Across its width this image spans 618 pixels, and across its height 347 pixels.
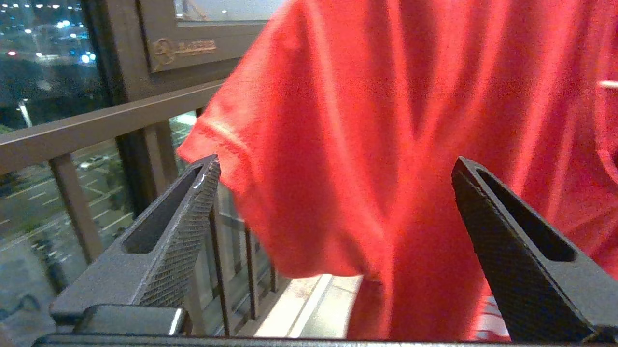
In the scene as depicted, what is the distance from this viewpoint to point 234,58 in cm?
71.5
